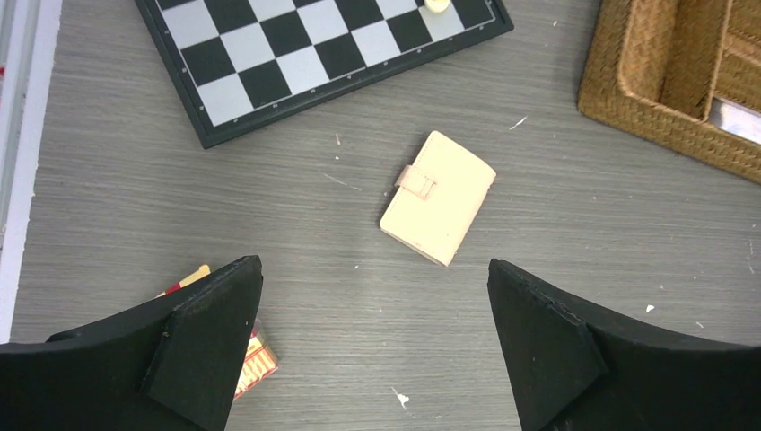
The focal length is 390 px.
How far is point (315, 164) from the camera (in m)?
0.357
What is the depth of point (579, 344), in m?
0.081
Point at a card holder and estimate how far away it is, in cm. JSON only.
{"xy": [445, 181], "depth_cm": 35.7}
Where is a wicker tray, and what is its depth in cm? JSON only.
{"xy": [675, 53], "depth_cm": 43.1}
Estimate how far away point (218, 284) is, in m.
0.111
